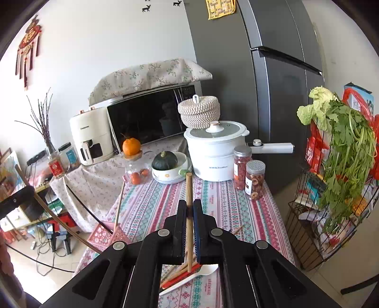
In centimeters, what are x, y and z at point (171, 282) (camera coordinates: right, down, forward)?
(-4.1, 25.0, 24.1)

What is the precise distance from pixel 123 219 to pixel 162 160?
26.5 centimetres

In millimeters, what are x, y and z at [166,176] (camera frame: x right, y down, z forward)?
(-92, 39, 543)

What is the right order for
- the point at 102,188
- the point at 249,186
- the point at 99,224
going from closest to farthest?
1. the point at 99,224
2. the point at 249,186
3. the point at 102,188

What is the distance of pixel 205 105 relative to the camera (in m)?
0.481

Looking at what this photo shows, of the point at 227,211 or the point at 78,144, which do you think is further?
the point at 78,144

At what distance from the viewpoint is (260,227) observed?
0.338 meters

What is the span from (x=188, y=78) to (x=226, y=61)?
23.4cm

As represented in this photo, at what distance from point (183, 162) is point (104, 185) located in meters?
0.500

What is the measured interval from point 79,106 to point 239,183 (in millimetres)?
1043

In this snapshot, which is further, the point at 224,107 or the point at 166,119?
the point at 224,107

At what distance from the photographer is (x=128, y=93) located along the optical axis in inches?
21.37

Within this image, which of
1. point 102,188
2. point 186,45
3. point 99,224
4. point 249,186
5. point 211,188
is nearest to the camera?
point 99,224

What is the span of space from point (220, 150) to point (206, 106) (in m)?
0.167

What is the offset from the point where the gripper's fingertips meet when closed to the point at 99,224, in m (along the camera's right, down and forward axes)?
(-0.240, 0.116, 0.179)

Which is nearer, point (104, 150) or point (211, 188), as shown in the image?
point (211, 188)

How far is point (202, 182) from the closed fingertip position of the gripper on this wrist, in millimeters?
432

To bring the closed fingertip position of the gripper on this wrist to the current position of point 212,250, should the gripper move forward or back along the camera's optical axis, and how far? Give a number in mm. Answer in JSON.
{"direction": "back", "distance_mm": 60}

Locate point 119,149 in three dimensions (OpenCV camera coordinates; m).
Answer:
(-0.359, -0.087, 0.669)

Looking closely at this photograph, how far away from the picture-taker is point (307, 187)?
43.3cm

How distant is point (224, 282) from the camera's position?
4.7 centimetres

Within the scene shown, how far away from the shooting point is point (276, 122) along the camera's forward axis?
21.42 inches

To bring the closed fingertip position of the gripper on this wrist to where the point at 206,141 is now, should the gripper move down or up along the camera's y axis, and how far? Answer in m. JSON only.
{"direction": "up", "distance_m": 0.114}

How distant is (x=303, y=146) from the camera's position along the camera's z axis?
74.7 cm

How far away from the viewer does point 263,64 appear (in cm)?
42.0

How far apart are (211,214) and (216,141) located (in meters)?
0.219

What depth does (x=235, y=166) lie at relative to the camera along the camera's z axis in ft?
1.477
